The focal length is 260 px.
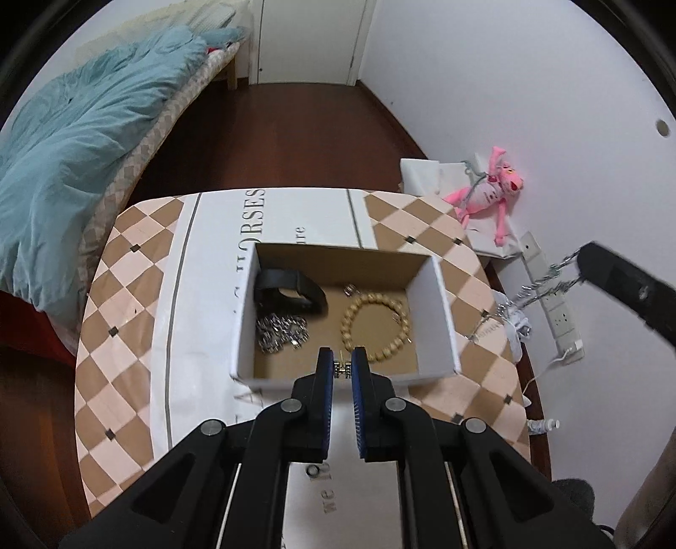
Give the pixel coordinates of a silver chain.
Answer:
[281,332]

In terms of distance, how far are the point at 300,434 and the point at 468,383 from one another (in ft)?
0.844

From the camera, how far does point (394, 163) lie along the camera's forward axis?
1219 millimetres

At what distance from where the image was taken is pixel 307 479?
19.0 cm

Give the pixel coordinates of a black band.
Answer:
(292, 292)

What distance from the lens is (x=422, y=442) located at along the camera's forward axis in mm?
61

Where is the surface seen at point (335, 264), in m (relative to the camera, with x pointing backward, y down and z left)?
(-0.254, -0.022, 0.004)

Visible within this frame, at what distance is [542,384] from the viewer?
24.59 inches

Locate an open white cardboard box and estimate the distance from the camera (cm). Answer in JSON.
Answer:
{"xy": [446, 313], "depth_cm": 21.7}

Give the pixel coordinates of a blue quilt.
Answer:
(76, 139)

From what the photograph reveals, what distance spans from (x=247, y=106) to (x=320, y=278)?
5.689ft

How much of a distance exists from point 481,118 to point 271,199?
3.023 feet

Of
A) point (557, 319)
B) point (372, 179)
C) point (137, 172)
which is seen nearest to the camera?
point (137, 172)

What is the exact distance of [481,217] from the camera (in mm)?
790

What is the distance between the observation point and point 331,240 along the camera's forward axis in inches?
12.78

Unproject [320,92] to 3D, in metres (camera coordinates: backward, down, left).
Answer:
(-1.621, -1.540, 0.154)

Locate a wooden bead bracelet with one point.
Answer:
[376,323]

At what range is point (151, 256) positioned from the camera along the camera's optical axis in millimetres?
268

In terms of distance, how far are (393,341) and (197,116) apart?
5.967 feet

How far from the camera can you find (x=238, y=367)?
0.172m

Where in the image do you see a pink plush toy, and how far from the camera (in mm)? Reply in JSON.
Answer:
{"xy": [490, 190], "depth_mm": 698}

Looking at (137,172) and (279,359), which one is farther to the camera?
(137,172)

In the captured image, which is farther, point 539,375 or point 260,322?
point 539,375
